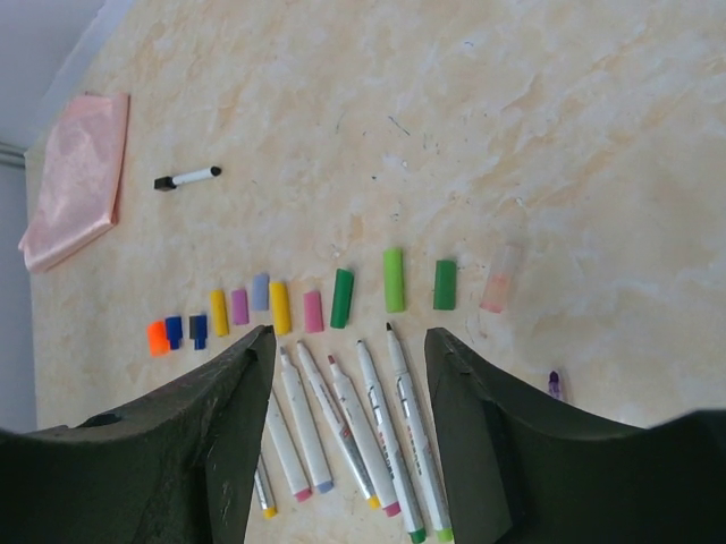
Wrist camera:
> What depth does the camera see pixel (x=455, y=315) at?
Approx. 272 mm
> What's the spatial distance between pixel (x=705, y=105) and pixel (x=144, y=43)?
Approx. 585 mm
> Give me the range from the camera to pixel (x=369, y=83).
Approx. 324 mm
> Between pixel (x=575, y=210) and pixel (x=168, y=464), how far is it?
Approx. 228 mm
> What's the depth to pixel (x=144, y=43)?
Approx. 543 mm
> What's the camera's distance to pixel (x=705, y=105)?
Approx. 202 mm
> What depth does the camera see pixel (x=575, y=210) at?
Approx. 233 mm
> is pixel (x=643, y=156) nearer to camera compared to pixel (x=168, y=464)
No
